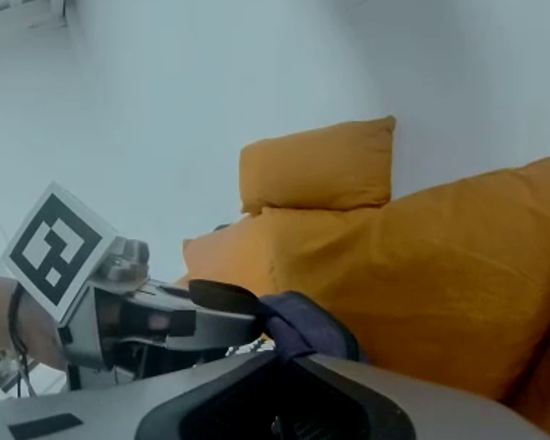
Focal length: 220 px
What distance is the spot at pixel (485, 358) from the camera at, in mm? Answer in a sentence.

The depth at the spot at pixel (485, 358) is 181 millimeters.

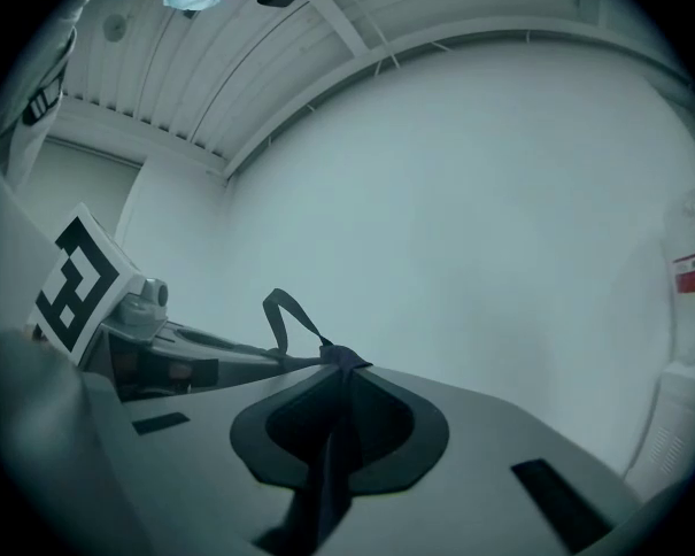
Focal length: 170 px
What distance is the spot at pixel (326, 291) from the camera at, in mm? Answer in a sentence.

The depth at the spot at pixel (326, 291) is 750 millimeters.

